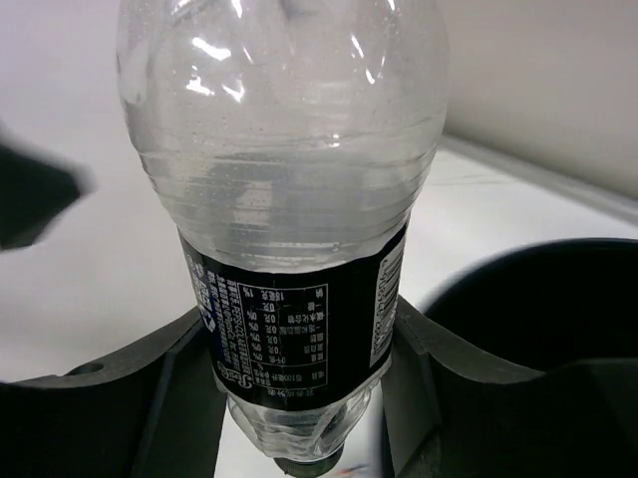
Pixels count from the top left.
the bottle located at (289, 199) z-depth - 73 millimeters
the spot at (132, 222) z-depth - 621 millimeters
